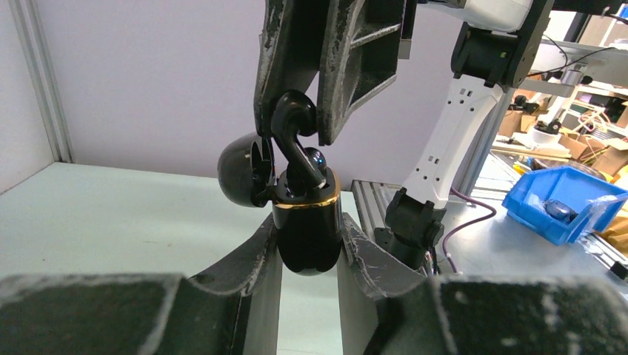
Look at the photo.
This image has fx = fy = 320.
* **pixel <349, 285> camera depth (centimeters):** 9.5
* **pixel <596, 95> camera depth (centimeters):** 375.3
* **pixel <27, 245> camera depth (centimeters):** 50.2
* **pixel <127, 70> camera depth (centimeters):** 70.1
